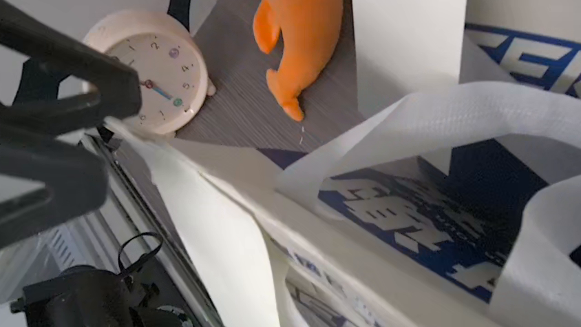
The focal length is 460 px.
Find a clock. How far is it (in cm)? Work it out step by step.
Position in the image: (144, 38)
Opposite edges: (124, 10), (182, 126)
Size in the image = √((182 − 124)² + (126 − 10)²) = 130 px
True size ≈ 12.7 cm
Depth = focal length × true size ÷ size in the image = 460 × 12.7 ÷ 130 = 44.9 cm
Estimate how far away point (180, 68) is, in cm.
48.9
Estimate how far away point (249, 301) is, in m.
0.196
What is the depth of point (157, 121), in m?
0.518
